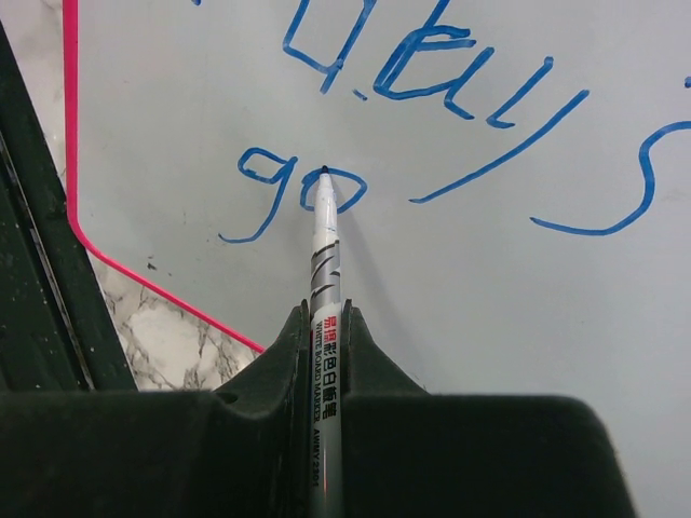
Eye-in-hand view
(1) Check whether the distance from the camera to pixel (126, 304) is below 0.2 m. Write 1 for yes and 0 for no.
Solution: 0
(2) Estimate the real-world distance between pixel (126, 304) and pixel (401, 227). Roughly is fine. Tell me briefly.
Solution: Best guess: 0.21 m.
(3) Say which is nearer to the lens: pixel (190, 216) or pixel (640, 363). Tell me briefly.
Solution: It looks like pixel (640, 363) is nearer.
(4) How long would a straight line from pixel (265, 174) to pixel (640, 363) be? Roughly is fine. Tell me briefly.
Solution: The distance is about 0.17 m.
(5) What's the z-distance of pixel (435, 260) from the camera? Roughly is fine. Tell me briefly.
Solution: Somewhere near 0.17 m.
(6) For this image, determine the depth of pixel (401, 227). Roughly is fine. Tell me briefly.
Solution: Somewhere near 0.17 m.
